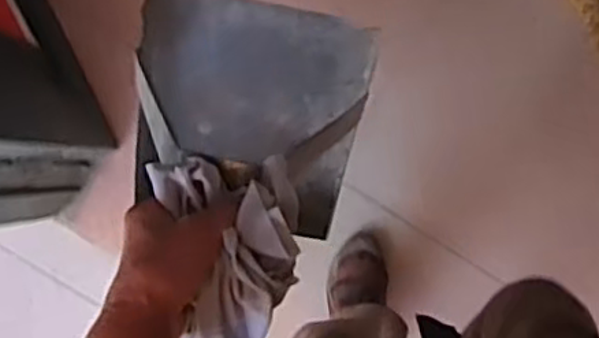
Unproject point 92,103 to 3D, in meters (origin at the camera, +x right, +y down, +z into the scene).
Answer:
(-0.324, -0.102, 1.408)

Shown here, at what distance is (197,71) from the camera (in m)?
1.02

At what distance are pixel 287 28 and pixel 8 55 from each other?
32.2cm

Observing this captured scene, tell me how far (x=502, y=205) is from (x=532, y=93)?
18.9 cm

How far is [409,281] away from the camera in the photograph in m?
1.37

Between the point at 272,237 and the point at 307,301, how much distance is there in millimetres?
757

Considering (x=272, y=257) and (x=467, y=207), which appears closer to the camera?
(x=272, y=257)

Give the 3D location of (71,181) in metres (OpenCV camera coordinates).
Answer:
(-0.333, 0.021, 1.307)

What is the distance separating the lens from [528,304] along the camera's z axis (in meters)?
0.84

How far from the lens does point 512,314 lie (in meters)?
0.84

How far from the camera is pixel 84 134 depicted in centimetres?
134.3

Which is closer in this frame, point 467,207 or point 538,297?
point 538,297

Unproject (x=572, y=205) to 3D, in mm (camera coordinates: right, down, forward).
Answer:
(446, 59, 1323)

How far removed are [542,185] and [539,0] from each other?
29.1 centimetres

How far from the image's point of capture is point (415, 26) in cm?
132.4

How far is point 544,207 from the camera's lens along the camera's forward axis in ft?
4.39

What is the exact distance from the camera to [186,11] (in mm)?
996

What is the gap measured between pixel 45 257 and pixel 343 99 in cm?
69.4

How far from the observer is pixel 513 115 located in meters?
1.32

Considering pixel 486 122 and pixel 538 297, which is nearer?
pixel 538 297

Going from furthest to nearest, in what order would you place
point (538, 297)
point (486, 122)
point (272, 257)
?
1. point (486, 122)
2. point (538, 297)
3. point (272, 257)

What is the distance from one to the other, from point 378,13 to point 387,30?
0.03m

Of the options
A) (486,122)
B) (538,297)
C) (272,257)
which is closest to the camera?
(272,257)
